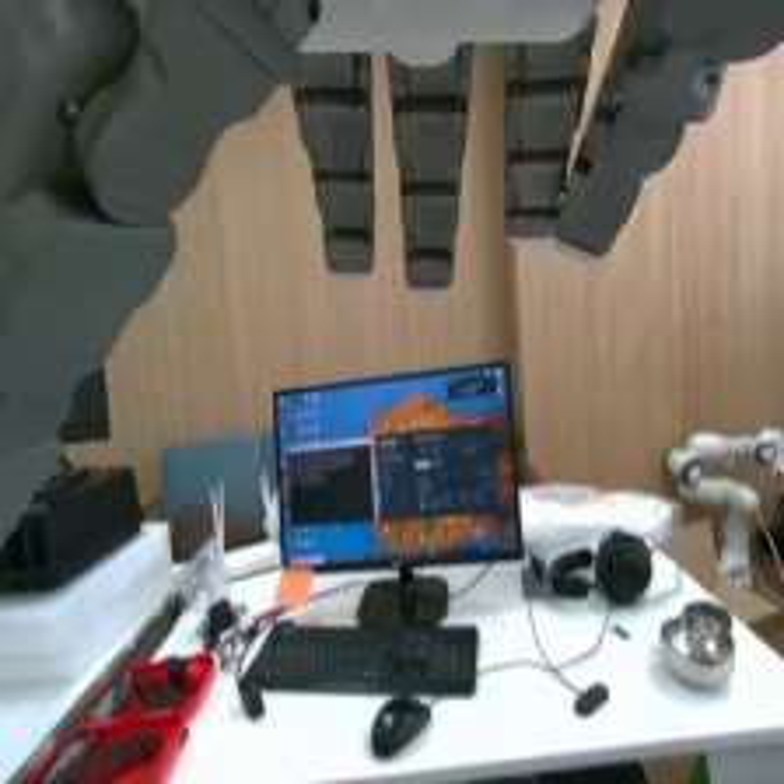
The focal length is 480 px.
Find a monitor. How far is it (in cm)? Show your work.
Pixel: (397, 470)
Edge pixels: (279, 477), (513, 460)
Size in the image = √((513 − 279)² + (477 − 460)²) = 235 px
Actual size ≈ 52.9 cm
Depth = focal length × actual size ÷ size in the image = 480 × 52.9 ÷ 235 = 108.1 cm
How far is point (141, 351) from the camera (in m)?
2.829
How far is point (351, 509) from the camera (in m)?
1.083
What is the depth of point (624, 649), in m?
0.865
